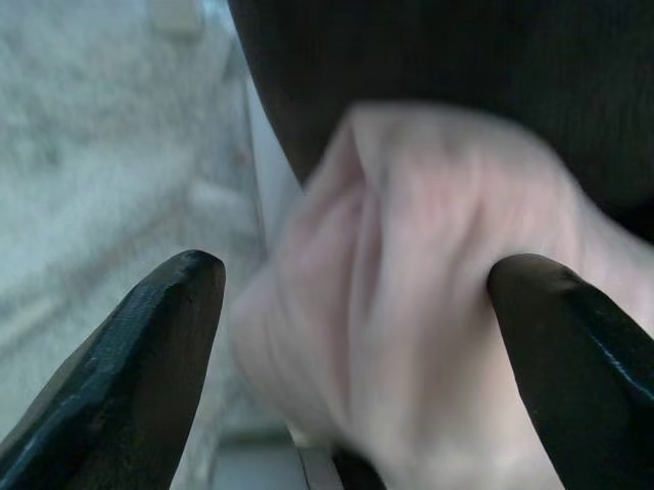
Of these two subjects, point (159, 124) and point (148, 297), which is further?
point (159, 124)

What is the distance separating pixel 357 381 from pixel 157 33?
1.685 feet

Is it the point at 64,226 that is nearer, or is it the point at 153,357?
the point at 153,357

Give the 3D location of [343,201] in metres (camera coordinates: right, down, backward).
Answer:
(0.004, -0.011, -0.114)

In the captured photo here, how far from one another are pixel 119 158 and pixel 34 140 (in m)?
0.089

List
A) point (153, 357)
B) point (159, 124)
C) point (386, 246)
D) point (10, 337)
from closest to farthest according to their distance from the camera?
1. point (153, 357)
2. point (386, 246)
3. point (10, 337)
4. point (159, 124)

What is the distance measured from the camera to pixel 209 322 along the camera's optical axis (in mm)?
92

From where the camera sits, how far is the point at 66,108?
17.71 inches

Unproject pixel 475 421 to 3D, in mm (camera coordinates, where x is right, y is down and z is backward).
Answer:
(35, 44, -100)

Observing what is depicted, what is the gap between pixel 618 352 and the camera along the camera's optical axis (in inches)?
2.44

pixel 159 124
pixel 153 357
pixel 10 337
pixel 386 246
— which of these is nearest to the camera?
pixel 153 357

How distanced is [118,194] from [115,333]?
0.422 metres

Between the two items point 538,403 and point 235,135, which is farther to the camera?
point 235,135

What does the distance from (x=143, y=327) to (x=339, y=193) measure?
67 mm

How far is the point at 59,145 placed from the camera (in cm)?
44.0

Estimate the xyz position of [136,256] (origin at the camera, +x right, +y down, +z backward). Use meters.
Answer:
(-0.198, 0.016, -0.423)

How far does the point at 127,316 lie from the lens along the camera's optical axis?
0.067m

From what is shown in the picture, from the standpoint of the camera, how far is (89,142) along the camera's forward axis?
17.50 inches

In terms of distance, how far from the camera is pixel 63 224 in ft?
1.386

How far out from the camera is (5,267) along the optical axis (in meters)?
0.406

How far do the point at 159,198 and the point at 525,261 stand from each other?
0.418m

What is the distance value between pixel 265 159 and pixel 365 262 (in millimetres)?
389

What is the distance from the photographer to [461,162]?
3.76 inches
